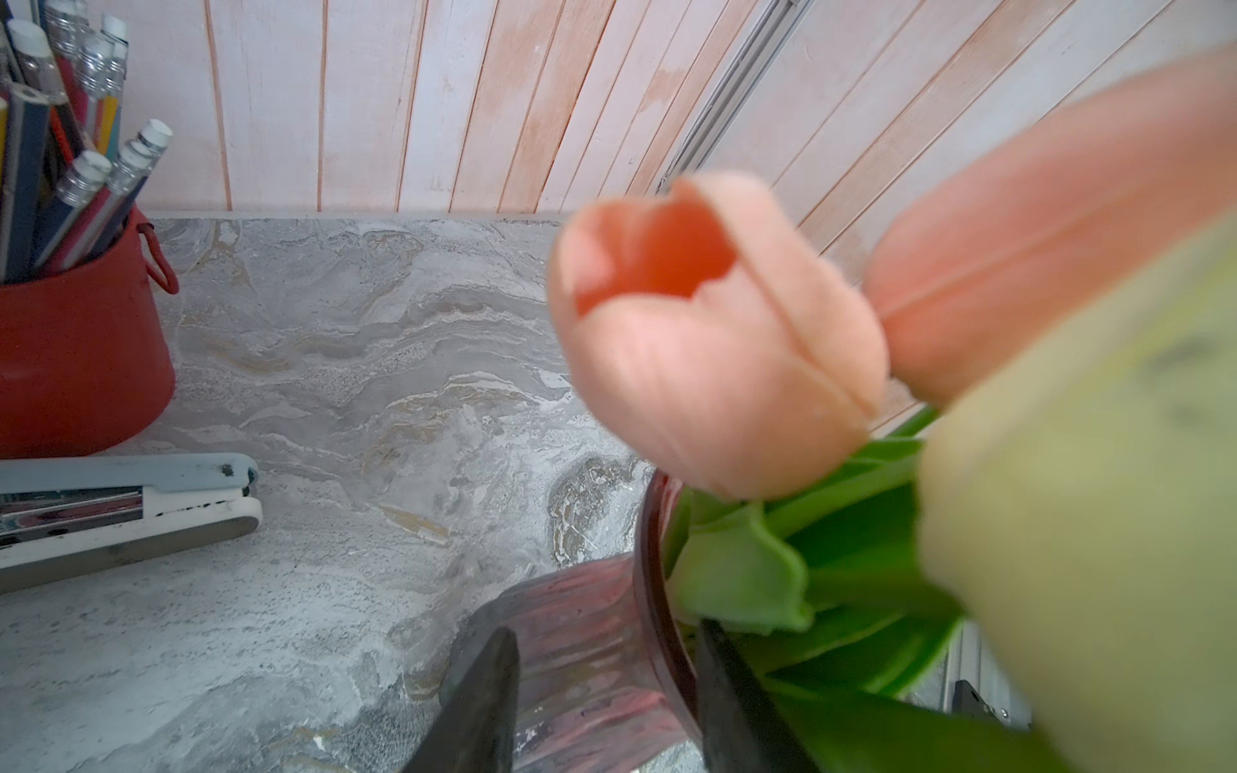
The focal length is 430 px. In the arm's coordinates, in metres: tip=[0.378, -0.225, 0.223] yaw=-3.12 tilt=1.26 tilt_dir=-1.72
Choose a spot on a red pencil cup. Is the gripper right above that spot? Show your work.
Red pencil cup: pixel (105, 388)
Going straight down, the gripper lands at: (423, 748)
Gap right in the image ~ -0.193 m
Gap up in the image ~ 0.117 m
Image right, in the arm's axes = (cos(yaw), sin(yaw)) = (cos(-3.12), sin(-3.12)) = (-1.000, -0.022)
Image up, in the arm's axes = (-sin(yaw), cos(yaw)) = (0.022, -1.000)
Move = gap right * image right + gap up * image up = -0.193 * (-1.000, -0.022) + 0.117 * (0.022, -1.000) = (0.196, -0.113) m
New position = tip + move = (0.378, -0.225) + (0.196, -0.113) = (0.574, -0.338) m
Length of the move = sqrt(0.196**2 + (-0.113)**2) = 0.226 m
Lined up (within 0.02 m)? 0.226 >= 0.02, so no
